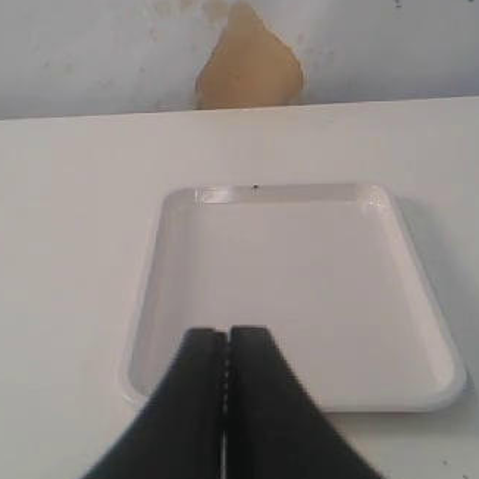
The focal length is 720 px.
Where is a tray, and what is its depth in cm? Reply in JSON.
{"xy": [309, 262], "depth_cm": 47.9}
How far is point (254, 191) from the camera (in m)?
0.550
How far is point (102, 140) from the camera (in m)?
0.668
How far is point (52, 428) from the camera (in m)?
0.365
